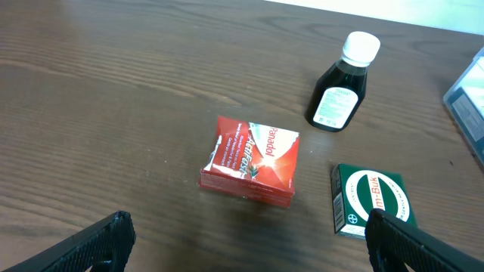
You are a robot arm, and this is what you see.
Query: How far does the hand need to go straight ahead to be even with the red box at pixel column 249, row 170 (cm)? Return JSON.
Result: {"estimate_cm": 11.1}
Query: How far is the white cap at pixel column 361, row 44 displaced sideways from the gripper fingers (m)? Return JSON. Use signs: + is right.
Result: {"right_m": 0.110}
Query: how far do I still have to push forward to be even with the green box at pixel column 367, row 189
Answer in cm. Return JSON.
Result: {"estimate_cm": 10.7}
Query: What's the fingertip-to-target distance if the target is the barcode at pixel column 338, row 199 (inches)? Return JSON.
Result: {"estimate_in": 6.2}
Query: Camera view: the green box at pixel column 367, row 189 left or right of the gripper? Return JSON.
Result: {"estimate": "right"}
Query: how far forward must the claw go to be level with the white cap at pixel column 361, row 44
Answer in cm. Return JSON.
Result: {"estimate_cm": 17.0}
